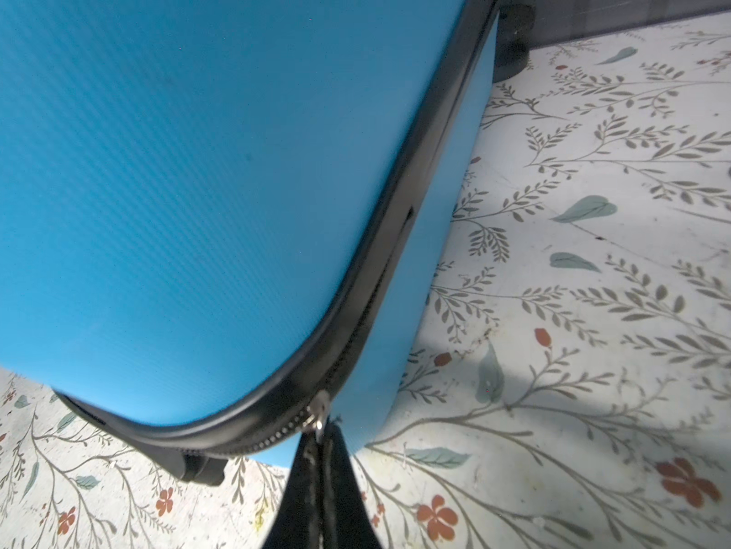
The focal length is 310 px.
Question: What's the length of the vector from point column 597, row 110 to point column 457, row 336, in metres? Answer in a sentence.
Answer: It comes to 0.202 m.

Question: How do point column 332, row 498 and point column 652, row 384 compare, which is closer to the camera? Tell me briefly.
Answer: Closer: point column 332, row 498

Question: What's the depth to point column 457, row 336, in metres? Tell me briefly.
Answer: 0.186 m.

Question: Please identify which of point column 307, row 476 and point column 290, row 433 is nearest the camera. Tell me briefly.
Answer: Point column 307, row 476, it seems.

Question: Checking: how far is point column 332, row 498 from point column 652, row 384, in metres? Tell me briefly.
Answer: Approximately 0.153 m.

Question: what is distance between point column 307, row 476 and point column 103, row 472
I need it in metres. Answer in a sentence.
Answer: I'd say 0.240 m.

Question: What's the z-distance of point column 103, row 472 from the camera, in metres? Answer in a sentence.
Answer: That's 0.203 m.

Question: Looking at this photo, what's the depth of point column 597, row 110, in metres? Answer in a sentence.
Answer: The camera is 0.254 m from point column 597, row 110.

